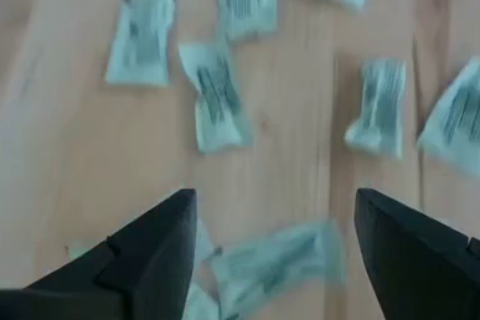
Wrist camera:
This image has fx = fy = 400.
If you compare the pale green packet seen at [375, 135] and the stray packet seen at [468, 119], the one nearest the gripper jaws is the pale green packet.
